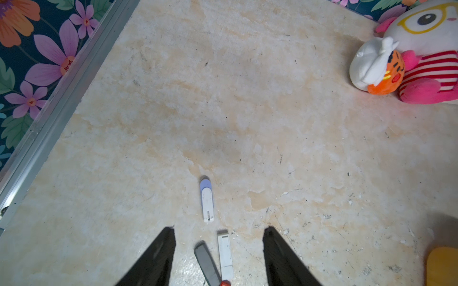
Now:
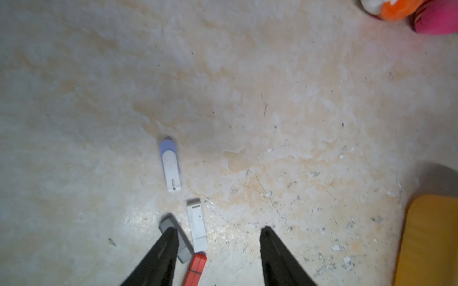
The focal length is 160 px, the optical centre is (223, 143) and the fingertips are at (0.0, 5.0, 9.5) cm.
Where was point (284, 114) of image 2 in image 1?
[296, 163]
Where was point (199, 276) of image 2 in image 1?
out of view
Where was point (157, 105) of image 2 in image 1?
[199, 153]
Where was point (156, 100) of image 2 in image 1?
[199, 149]
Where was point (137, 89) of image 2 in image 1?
[187, 141]
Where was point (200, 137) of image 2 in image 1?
[230, 179]
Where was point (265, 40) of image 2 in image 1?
[279, 108]
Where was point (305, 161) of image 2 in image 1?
[317, 204]
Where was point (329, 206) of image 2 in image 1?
[343, 249]
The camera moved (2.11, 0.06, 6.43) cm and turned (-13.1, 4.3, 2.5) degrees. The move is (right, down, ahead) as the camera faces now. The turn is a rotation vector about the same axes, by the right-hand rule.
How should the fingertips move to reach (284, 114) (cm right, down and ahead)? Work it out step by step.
Match in image 1: (296, 163)
Lens distortion: small
Without the rotation = (296, 163) rotated by (13.1, -4.3, -2.5) degrees = (282, 123)
Shift in y = 123 - 114 = 9 px, too small to triangulate
Estimated depth ≈ 22.7 cm
Right of the camera ≈ 8.7 cm
Down from the camera ≈ -3.8 cm
From the fingertips = (right, down, depth) - fingertips = (8.7, -3.8, 22.7) - (0.0, 5.0, 9.5) = (8.7, -8.8, 13.2) cm
If I closed now, would that point be between the fingertips? no
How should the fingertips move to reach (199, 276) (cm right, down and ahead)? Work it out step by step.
Match in image 1: out of view, so can't triangulate
Estimated depth ≈ 19.7 cm
Right of the camera ≈ -2.8 cm
Down from the camera ≈ 15.4 cm
From the fingertips = (right, down, depth) - fingertips = (-2.8, 15.4, 19.7) - (0.0, 5.0, 9.5) = (-2.8, 10.4, 10.2) cm
If I closed now, would that point be between the fingertips? no
